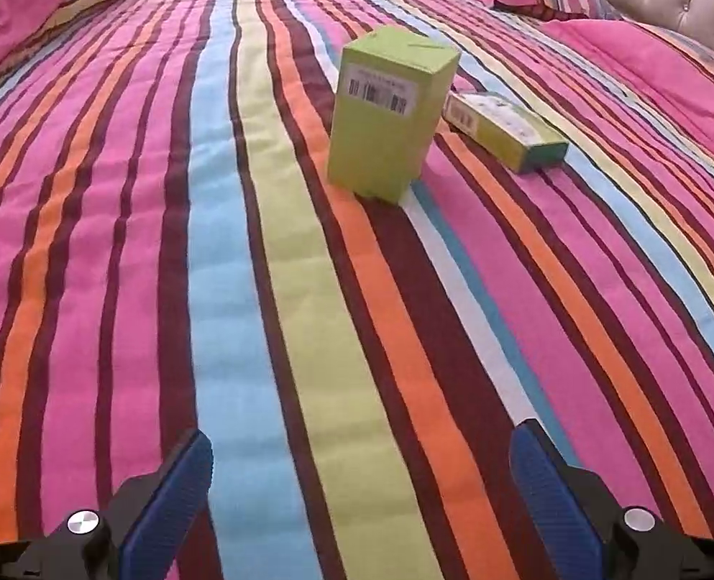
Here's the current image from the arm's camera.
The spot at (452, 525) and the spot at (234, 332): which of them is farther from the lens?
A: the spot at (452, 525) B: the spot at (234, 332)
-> B
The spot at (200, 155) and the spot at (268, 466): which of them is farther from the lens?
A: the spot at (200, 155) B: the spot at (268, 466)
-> A
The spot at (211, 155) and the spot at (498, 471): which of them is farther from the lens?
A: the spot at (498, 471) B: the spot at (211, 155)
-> B
